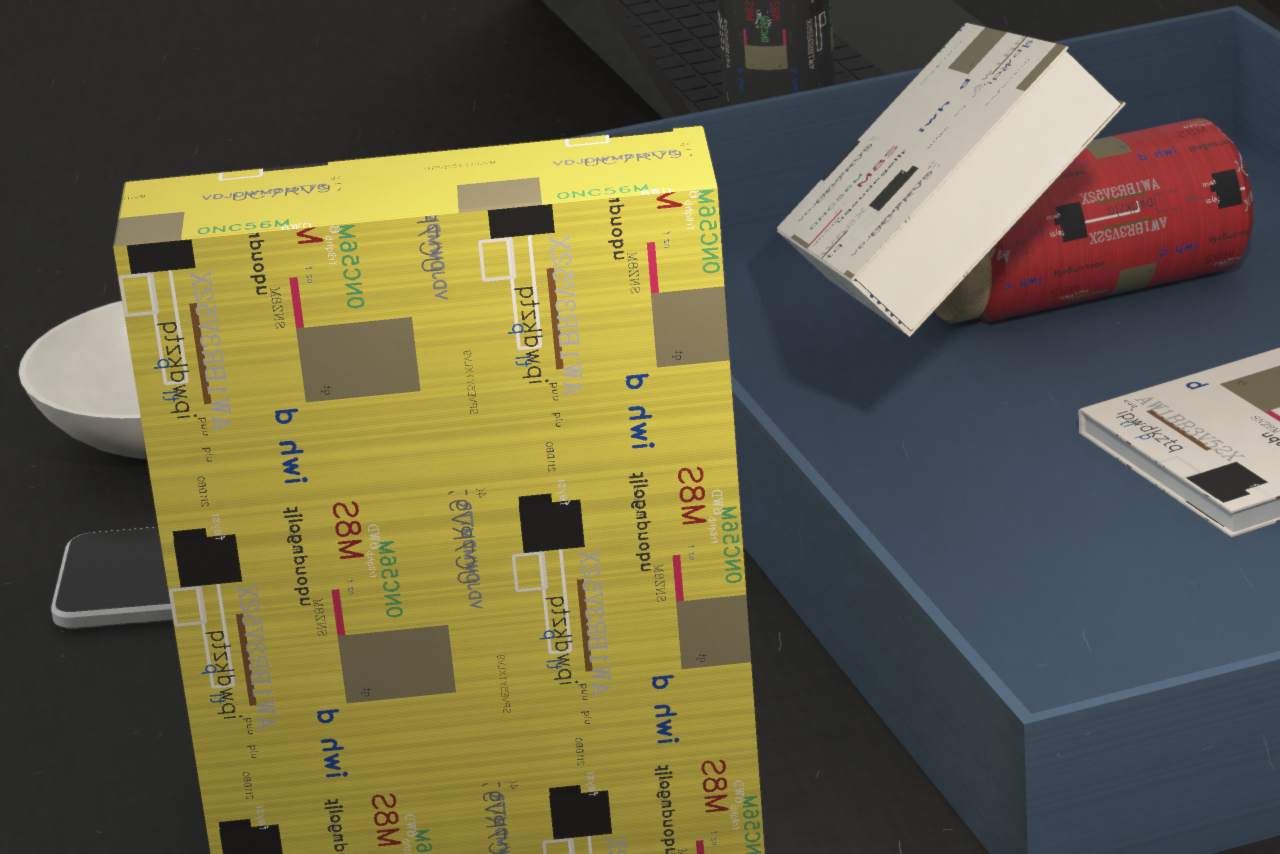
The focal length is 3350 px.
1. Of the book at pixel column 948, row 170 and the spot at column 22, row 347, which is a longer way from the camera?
spot at column 22, row 347
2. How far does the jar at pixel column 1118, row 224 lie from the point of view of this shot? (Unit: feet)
5.2
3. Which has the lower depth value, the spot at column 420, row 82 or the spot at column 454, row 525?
spot at column 454, row 525
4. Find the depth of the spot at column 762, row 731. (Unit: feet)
4.3
